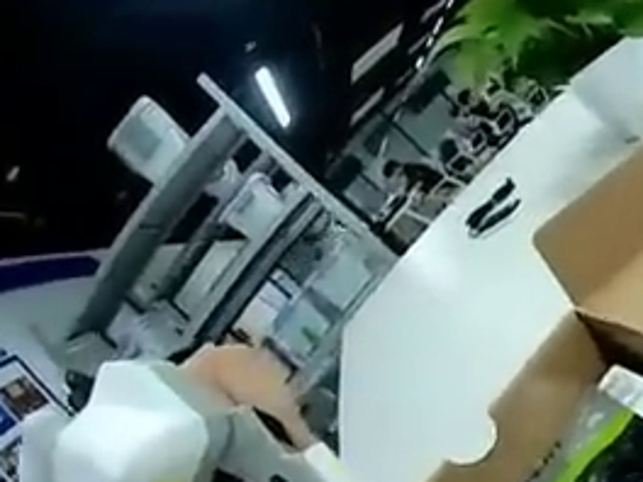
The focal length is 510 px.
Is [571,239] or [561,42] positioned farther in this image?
[561,42]

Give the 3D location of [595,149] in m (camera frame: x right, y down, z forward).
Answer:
(0.426, -0.161, 0.734)

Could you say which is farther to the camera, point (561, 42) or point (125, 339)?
point (125, 339)

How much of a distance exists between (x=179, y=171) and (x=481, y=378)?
6.872 ft

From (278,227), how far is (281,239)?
235mm

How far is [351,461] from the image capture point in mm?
632

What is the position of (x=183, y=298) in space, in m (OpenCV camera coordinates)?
(-1.069, 0.380, 3.810)

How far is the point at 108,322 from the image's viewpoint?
8.901 ft

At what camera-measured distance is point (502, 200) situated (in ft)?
3.31

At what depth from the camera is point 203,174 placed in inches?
104.27

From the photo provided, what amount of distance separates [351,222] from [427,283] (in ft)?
4.30

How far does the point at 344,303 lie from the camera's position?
2.42 meters

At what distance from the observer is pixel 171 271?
353.2cm

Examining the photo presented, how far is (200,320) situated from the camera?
2315mm

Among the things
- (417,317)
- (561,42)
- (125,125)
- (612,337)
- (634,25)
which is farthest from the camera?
(125,125)

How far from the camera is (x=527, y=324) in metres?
0.47

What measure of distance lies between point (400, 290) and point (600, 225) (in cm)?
106.3

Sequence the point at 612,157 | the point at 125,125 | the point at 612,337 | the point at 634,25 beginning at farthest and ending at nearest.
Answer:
the point at 125,125, the point at 612,157, the point at 634,25, the point at 612,337

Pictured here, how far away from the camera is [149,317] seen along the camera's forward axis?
8.383ft

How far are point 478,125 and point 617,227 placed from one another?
19.765 feet

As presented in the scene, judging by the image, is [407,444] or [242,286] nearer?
[407,444]

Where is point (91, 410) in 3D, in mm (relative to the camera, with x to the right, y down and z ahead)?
(-99, 59, 186)

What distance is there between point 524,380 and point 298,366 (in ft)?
7.22
